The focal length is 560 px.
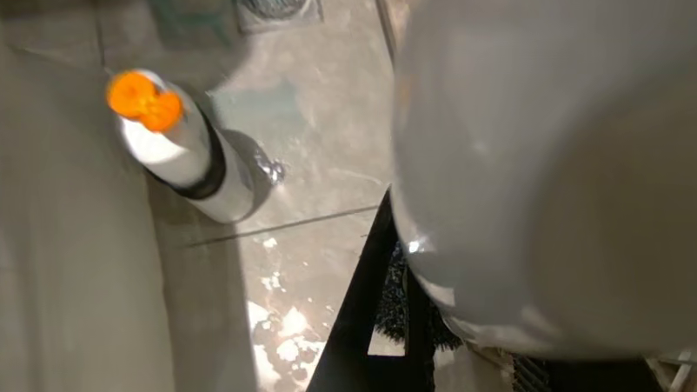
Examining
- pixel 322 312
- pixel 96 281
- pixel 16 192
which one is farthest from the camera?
pixel 322 312

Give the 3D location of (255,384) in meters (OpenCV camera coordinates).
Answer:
(-0.098, 0.202, 0.608)

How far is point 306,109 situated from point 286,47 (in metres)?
0.081

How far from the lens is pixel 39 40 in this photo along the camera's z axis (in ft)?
2.266

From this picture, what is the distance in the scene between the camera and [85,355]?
450mm

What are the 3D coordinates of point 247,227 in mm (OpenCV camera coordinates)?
(-110, 35, 641)

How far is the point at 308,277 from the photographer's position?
630 millimetres

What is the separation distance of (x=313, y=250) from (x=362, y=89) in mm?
202

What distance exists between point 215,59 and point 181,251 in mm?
227

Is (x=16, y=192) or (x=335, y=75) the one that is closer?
(x=16, y=192)

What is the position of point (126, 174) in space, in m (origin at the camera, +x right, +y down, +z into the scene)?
(-0.227, -0.022, 0.614)

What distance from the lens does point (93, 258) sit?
496 mm

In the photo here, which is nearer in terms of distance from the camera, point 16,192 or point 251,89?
point 16,192

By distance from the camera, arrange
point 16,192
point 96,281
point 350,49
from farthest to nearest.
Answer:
point 350,49 → point 96,281 → point 16,192

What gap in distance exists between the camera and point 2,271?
11.07 inches

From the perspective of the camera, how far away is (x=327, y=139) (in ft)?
2.185

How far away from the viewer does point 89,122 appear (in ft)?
1.837

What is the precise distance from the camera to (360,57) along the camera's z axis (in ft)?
2.273

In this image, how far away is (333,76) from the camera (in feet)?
2.247

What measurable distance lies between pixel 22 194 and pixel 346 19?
462mm

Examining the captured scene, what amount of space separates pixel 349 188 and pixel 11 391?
425mm

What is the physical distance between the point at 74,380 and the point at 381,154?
0.384m

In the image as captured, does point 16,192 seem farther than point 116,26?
No
